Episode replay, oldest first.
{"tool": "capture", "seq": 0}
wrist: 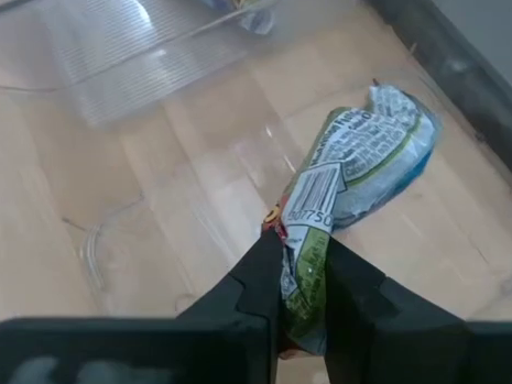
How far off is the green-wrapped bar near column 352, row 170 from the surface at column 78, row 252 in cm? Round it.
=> Around 16 centimetres
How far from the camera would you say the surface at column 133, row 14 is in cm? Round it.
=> Around 26 centimetres
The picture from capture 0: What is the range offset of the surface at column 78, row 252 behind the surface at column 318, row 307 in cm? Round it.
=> Around 12 centimetres
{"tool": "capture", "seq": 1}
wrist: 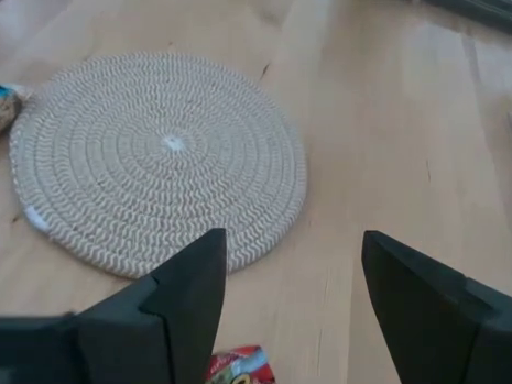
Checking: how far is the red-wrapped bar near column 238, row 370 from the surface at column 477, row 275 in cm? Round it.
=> Around 20 centimetres
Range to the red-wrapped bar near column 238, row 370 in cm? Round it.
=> Around 17 centimetres
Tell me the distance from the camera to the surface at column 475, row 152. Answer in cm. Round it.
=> Around 34 centimetres
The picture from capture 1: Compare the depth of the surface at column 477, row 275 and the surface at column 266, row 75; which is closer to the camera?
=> The surface at column 477, row 275
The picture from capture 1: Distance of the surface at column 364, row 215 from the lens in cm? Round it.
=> Around 27 centimetres
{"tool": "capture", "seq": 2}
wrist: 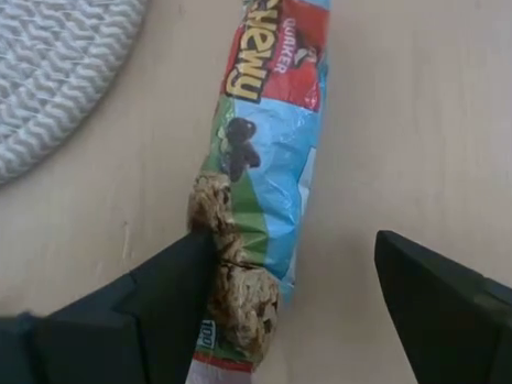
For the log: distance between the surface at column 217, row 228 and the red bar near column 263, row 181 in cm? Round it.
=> Around 2 centimetres
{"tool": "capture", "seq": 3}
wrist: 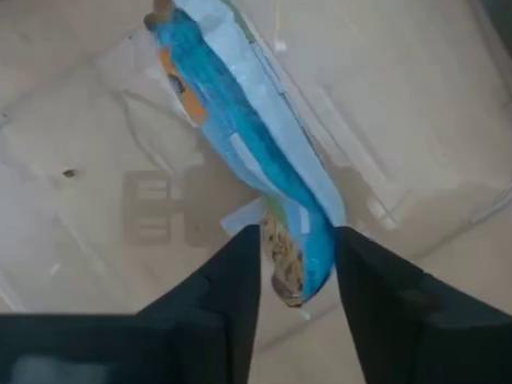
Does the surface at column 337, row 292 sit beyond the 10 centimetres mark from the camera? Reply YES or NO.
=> YES
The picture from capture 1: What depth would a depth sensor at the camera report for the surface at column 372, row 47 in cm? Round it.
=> Around 41 centimetres
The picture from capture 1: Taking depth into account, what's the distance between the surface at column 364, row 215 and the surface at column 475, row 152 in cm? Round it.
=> Around 16 centimetres
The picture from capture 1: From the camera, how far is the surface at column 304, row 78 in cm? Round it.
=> Around 34 centimetres
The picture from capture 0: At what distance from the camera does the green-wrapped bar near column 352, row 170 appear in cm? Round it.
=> Around 11 centimetres
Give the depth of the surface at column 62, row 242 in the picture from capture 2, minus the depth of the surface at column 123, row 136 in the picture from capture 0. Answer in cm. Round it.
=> -11 centimetres
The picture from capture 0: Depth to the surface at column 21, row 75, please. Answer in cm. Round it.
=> Around 24 centimetres
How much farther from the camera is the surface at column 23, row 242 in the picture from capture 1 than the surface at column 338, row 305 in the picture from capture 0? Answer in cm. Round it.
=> 12 centimetres
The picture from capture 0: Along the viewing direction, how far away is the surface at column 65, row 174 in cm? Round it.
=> Around 22 centimetres
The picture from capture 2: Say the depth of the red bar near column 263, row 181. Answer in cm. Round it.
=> Around 9 centimetres
